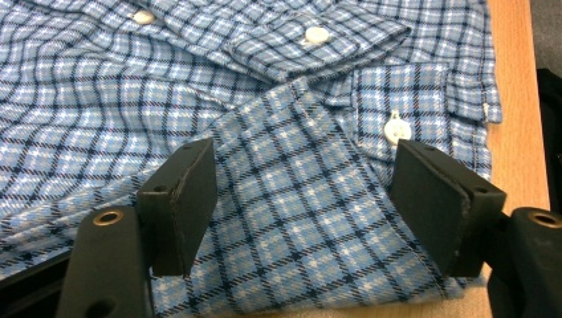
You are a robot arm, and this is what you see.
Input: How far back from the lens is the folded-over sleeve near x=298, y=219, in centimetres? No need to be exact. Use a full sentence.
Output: The folded-over sleeve near x=298, y=219 is at a depth of 10 cm.
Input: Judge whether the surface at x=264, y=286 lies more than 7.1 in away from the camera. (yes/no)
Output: No.
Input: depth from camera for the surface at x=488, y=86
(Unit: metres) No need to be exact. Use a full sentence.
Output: The surface at x=488, y=86 lies at roughly 0.13 m from the camera.
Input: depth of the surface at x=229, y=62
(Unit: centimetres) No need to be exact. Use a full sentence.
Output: The distance between the lens and the surface at x=229, y=62 is 13 cm.
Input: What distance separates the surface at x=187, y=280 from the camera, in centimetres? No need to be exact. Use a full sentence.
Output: Seen from the camera, the surface at x=187, y=280 lies at a depth of 9 cm.
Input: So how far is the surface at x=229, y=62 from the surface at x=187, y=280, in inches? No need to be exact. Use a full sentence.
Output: The surface at x=229, y=62 and the surface at x=187, y=280 sit about 4 in from each other.
